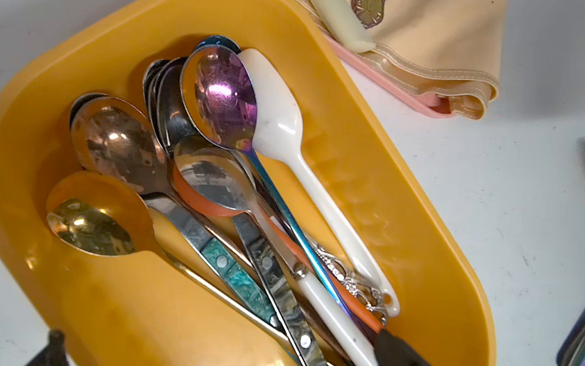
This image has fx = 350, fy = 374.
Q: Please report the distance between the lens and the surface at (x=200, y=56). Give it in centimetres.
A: roughly 16.8 centimetres
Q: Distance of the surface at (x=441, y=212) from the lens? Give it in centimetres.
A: roughly 29.8 centimetres
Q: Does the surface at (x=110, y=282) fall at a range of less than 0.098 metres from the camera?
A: no
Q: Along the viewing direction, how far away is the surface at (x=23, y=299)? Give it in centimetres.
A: roughly 15.7 centimetres
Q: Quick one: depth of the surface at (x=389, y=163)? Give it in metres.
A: roughly 0.192 metres
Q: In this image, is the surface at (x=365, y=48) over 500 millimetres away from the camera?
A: no
